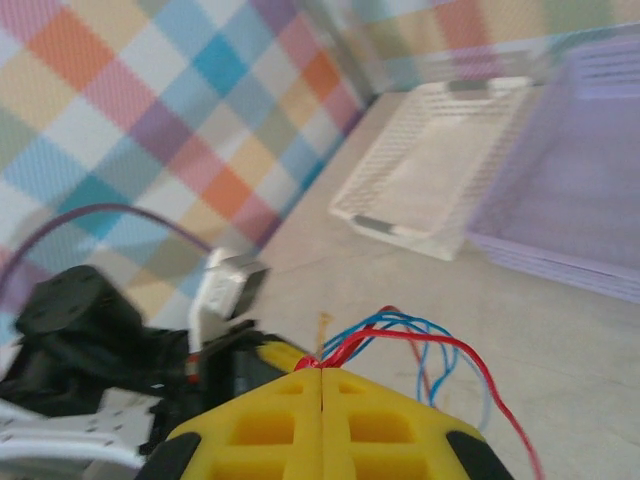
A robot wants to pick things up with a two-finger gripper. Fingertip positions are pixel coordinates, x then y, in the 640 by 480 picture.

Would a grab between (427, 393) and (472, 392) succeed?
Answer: No

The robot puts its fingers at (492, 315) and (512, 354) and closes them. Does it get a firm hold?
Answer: No

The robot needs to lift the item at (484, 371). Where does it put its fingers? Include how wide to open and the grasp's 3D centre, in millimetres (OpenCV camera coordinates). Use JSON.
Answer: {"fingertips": [[468, 379], [501, 365]], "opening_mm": 37, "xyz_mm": [180, 139, 414]}

